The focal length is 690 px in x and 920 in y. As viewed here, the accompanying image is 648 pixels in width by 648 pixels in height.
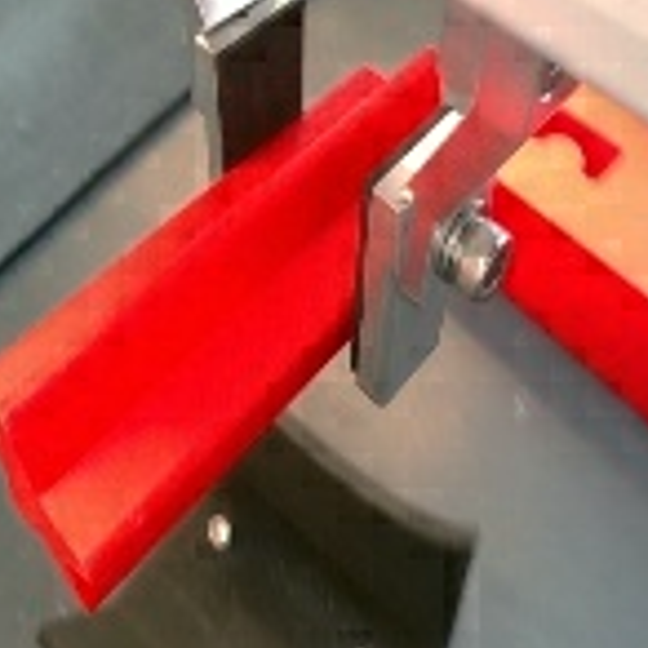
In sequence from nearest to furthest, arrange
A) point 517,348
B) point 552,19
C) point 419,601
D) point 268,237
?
point 552,19 → point 268,237 → point 419,601 → point 517,348

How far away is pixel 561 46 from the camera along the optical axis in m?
0.072

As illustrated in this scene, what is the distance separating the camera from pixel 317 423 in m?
0.334

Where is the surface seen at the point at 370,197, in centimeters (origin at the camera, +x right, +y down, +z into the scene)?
(0.7, -1.5, 11.6)

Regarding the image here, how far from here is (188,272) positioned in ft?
0.398

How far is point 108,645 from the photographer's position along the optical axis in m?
0.256

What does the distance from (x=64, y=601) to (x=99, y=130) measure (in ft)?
0.739

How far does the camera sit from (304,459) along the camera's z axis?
0.861 ft

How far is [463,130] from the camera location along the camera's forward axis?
0.382 feet

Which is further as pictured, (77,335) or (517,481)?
(517,481)

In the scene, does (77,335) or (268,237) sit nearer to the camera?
(77,335)

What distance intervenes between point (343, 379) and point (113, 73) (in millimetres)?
214

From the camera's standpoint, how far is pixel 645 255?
317 millimetres

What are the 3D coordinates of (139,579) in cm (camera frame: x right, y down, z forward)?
(-7.9, 8.2, 28.6)

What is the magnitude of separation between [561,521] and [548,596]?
1.15 inches

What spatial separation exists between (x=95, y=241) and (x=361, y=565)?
222 millimetres

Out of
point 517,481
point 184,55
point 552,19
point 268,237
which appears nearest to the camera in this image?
point 552,19

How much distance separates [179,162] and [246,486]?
0.189m

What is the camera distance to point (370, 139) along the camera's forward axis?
0.150 meters

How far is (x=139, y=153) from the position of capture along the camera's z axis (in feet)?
1.441

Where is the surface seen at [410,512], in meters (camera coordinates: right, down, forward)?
(0.030, 0.050, 0.240)

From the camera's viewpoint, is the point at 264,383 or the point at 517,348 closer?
the point at 264,383

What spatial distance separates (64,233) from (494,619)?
0.938ft
